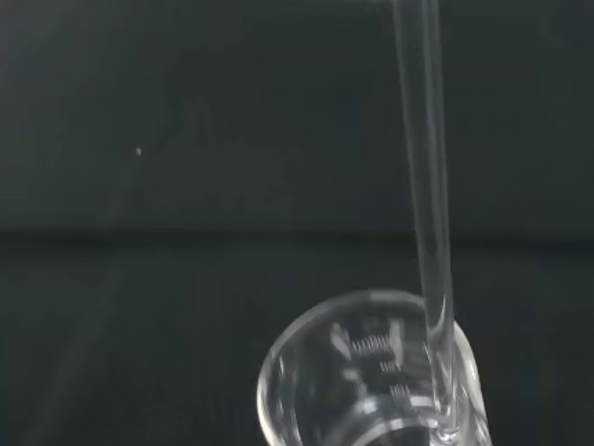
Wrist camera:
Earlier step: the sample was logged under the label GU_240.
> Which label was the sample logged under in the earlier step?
The sample was logged under the label GU_240.
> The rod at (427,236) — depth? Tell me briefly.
Roughly 41.2cm.
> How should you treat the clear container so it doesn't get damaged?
Move gently near it and avoid knocking its rim or walls, since it may be breakable.
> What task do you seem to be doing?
Possibly stirring in a beaker
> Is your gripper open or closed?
Can't tell; it's not in view
